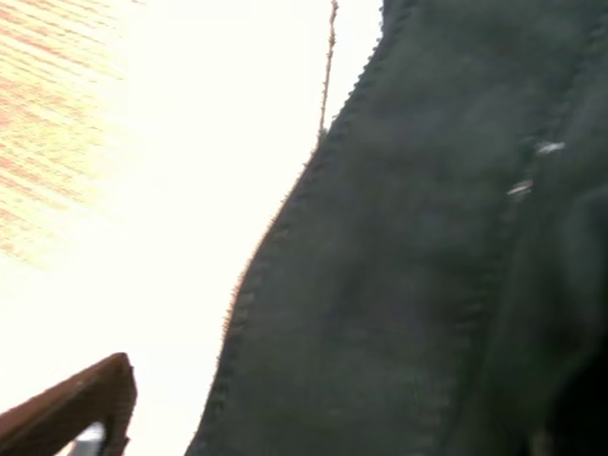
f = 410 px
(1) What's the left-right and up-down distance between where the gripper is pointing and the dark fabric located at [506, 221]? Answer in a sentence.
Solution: The in-plane displacement between the gripper axis and the dark fabric located at [506, 221] amounts to 4.3 cm to the right and 3.0 cm up.
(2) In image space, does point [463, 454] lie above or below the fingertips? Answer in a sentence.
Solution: In the picture, point [463, 454] is below the fingertips.
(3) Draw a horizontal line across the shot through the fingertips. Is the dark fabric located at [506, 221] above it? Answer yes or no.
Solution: Yes.
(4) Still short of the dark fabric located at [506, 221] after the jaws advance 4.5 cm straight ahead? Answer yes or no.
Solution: no
